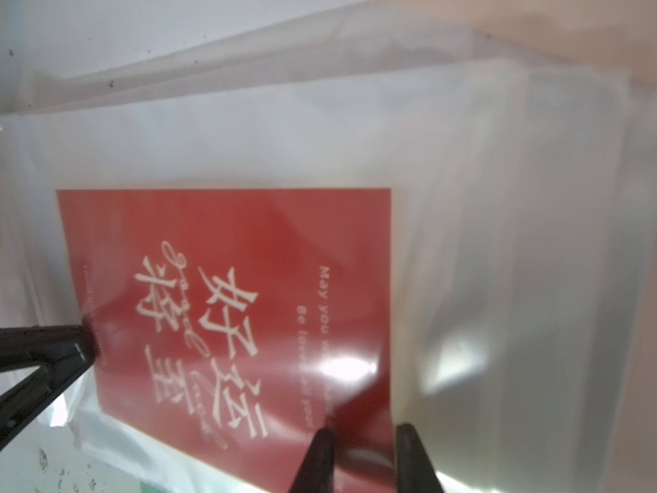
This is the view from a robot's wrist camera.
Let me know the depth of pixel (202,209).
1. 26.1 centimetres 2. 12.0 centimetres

2

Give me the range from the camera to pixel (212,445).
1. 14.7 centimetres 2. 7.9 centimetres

1

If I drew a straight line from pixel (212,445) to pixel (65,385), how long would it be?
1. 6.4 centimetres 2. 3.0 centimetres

1

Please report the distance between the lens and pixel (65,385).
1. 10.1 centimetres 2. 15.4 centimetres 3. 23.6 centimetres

2

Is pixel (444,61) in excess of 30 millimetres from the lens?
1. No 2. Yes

2

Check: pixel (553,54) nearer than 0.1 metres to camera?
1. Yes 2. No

1

